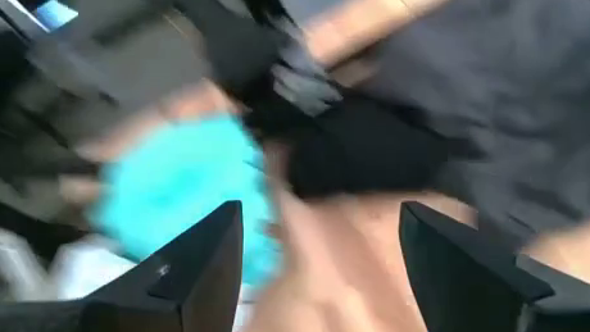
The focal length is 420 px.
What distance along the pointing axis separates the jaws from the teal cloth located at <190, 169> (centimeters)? Approx. 33.0 centimetres
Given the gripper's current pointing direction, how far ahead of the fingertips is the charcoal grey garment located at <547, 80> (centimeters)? Approx. 28.7 centimetres
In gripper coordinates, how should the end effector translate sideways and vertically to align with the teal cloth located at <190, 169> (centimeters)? 12.1 centimetres left, then 13.1 centimetres down
